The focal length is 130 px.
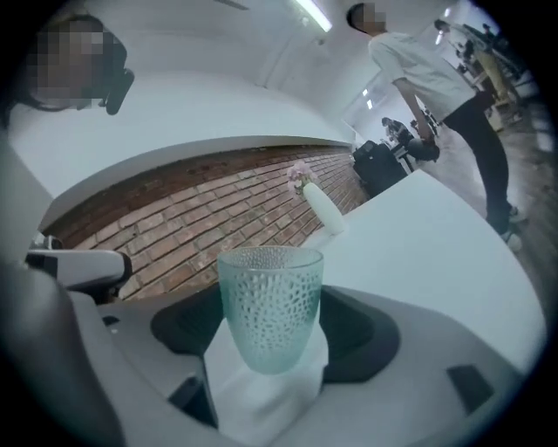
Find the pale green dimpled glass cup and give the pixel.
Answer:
(268, 306)

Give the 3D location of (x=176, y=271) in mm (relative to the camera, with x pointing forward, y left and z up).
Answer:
(378, 338, -166)

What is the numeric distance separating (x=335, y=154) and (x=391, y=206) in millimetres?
1747

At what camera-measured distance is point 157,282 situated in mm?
330

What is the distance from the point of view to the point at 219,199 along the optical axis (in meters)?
0.572

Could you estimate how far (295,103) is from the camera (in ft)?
5.373

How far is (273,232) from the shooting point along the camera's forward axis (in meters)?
0.629

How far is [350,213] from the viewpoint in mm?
527

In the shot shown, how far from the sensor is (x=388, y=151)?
1138mm

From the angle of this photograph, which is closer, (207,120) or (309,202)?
(309,202)

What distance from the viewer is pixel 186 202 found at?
1.613 ft

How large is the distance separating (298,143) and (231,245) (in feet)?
3.623

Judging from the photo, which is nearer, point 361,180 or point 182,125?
point 182,125

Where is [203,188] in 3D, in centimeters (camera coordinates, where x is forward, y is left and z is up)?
(55.6, 32.8, 16.3)

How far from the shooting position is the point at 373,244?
0.737ft

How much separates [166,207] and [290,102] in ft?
7.077

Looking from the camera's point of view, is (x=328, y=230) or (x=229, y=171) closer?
(x=328, y=230)

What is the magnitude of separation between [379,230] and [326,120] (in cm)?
285.9
